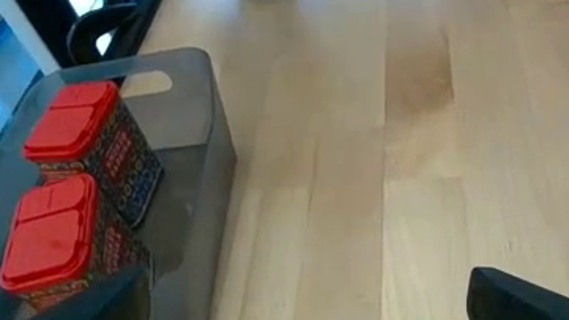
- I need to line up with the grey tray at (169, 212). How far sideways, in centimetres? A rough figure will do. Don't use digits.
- left: seven centimetres
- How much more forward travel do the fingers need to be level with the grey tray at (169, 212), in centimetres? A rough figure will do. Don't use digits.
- twenty-four centimetres
